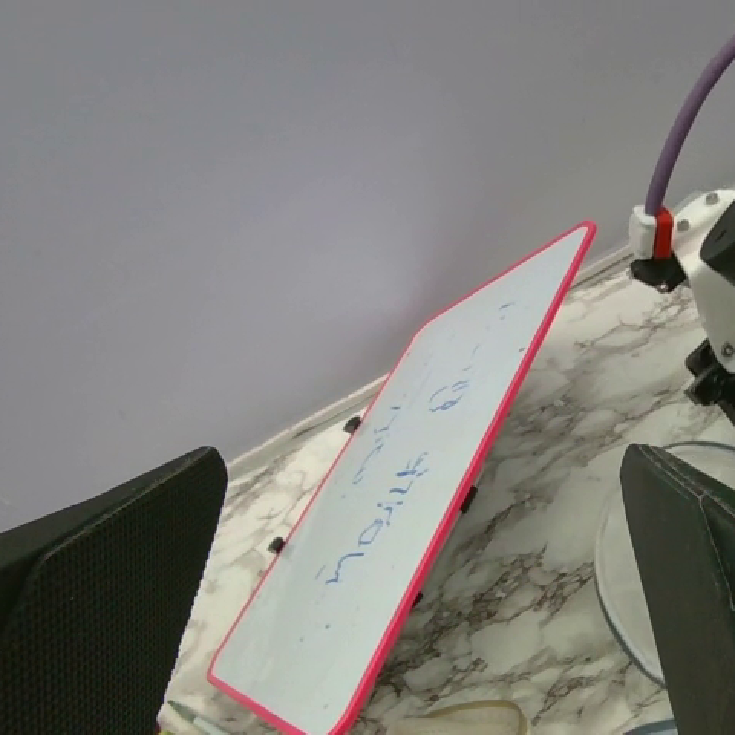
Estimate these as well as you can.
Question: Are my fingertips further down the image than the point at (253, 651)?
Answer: No.

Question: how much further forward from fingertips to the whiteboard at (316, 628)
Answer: Approximately 7.2 cm.

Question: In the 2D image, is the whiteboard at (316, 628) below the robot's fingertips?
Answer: Yes.

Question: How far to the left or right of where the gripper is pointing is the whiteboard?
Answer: 8.4 cm left.

